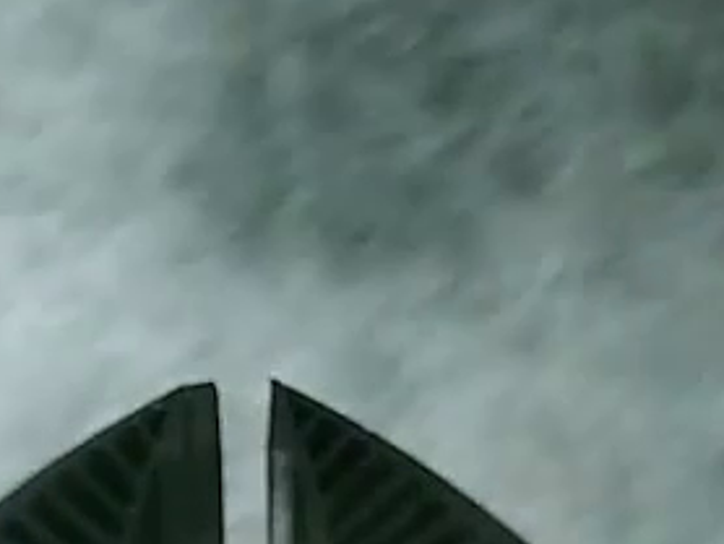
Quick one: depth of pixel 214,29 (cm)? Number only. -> 12.5
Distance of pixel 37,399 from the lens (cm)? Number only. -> 13.8
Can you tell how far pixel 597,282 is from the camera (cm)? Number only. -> 13.7
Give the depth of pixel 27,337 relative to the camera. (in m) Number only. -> 0.136
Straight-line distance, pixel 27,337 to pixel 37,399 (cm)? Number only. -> 0.8
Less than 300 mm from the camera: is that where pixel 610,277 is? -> Yep.
